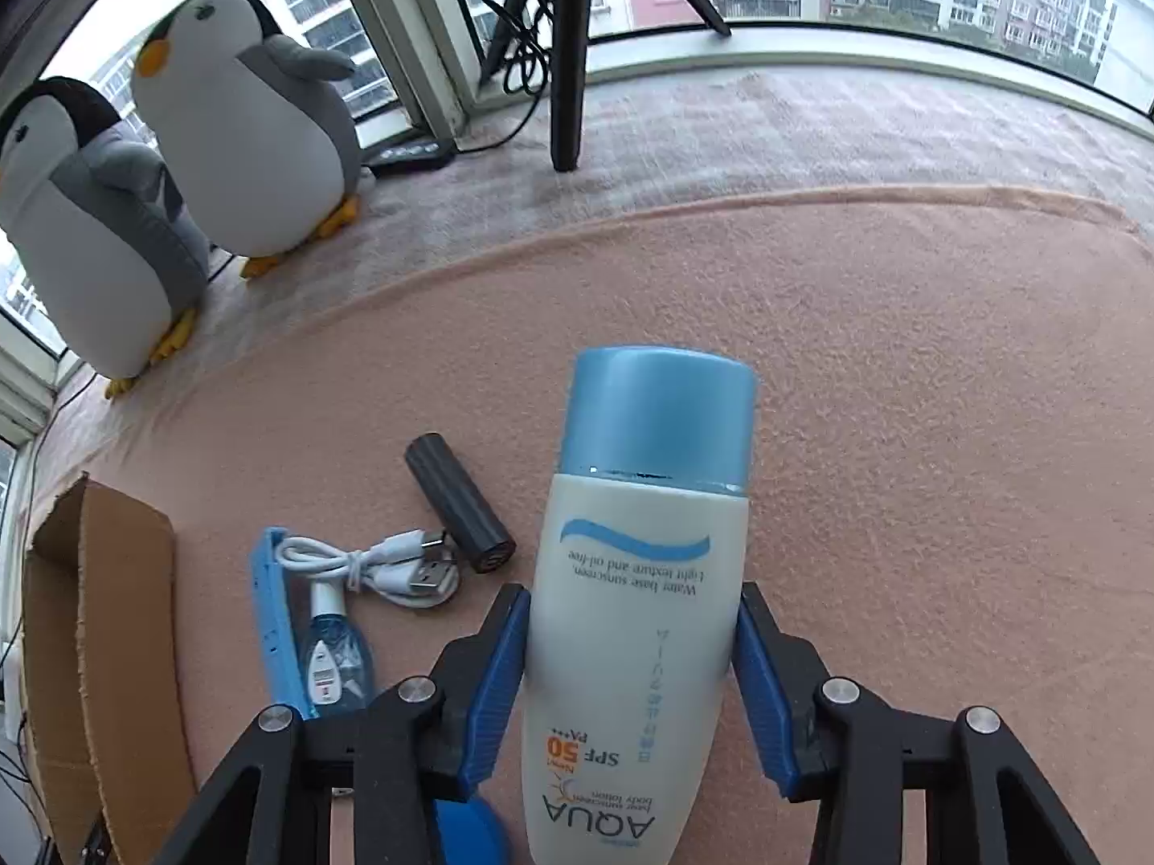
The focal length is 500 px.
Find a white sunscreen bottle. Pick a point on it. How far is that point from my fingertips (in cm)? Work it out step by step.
Where the fingertips would meet: at (631, 604), depth: about 12.9 cm
White sunscreen bottle: at (635, 597), depth: about 9.6 cm
Forward = object depth - fingertip depth = 9.6 - 12.9 = -3.3 cm
Right of the fingertips: about 0.1 cm
Down from the fingertips: about -1.1 cm
Straight-line distance = sqrt(forward^2 + right^2 + down^2) = sqrt((-3.3)^2 + 0.1^2 + (-1.1)^2) = 3.5 cm
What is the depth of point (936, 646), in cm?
12.7
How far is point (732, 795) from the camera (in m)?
0.12
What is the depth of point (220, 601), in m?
0.17
